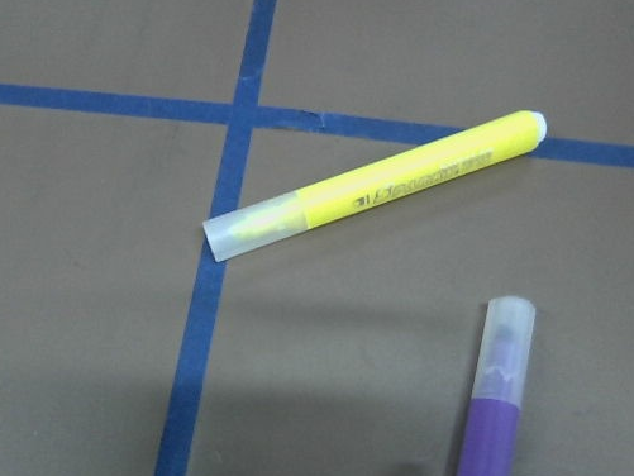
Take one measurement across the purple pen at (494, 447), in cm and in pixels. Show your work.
True size ~ 1.5 cm
Edges: (463, 442), (513, 451)
Size in pixels = sqrt((513 - 463)**2 + (451 - 442)**2) = 51 px
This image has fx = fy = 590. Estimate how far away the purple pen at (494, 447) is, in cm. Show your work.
Distance = focal length * true size / size in pixels = 590 * 1.5 / 51 = 17.4 cm
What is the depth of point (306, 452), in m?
0.192
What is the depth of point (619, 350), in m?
0.201
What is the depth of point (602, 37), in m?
0.246
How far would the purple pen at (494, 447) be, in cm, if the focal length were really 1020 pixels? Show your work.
Distance = focal length * true size / size in pixels = 1020 * 1.5 / 51 = 30.0 cm
